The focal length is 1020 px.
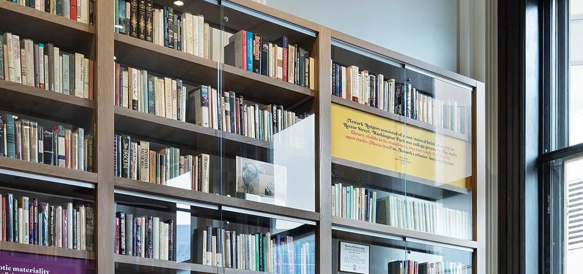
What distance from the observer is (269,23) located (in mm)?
5258

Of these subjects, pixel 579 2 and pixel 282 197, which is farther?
pixel 579 2

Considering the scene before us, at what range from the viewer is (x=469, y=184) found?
5991mm

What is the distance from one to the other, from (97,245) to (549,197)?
10.2ft

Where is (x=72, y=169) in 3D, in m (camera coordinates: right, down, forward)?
(-0.91, 0.14, 4.41)

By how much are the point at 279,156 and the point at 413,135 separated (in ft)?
3.24

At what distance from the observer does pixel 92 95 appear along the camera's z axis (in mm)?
4549

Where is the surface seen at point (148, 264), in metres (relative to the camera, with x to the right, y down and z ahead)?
(-0.62, 0.56, 4.62)

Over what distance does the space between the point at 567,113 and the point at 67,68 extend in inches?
129

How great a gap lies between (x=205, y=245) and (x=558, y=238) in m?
2.52

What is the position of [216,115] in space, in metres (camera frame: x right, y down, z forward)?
(-0.35, -0.10, 4.96)

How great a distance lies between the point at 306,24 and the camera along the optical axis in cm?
534

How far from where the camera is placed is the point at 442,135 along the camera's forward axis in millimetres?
5912

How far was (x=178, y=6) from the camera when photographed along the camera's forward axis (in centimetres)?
495

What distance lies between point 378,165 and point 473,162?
2.57ft

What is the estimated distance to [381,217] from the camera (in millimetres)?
5524

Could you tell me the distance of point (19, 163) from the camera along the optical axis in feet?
14.1

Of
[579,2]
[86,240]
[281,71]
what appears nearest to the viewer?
[86,240]

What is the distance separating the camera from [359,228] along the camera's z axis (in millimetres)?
5387

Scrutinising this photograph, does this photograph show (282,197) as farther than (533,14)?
No

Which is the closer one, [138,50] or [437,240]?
[138,50]

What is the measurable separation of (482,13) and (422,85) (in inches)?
46.7

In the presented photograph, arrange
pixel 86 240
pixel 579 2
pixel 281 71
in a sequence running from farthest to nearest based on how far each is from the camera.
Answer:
pixel 579 2 > pixel 281 71 > pixel 86 240
